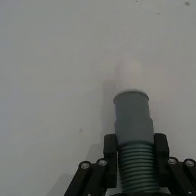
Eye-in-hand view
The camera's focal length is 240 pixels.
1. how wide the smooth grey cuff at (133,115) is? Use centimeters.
2.4 cm.
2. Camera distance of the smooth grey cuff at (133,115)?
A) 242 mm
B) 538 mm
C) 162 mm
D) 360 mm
C
